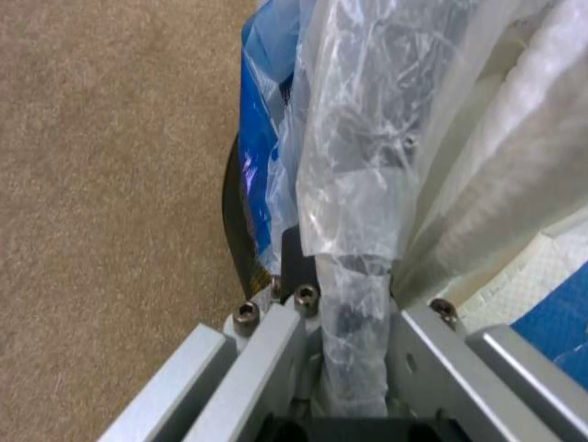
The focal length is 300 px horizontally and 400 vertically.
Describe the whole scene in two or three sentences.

Silver metal gripper parts with visible bolts reach in from the bottom of the view, with crinkled clear plastic between them. Blue plastic and white material are gathered around it, above what looks like an open container. A plain brown carpeted floor fills the left side.

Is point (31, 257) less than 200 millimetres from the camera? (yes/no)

No

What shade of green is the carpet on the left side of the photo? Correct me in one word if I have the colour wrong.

Brown

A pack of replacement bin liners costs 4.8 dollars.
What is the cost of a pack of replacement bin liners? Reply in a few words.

4.8 dollars

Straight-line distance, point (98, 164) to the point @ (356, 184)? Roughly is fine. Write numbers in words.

Three hundred twenty-nine millimetres

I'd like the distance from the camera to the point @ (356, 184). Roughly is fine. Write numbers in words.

Ninety-four millimetres

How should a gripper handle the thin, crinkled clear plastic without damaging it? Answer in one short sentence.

Grip it gently and lift slowly so it doesn't tear or snag.

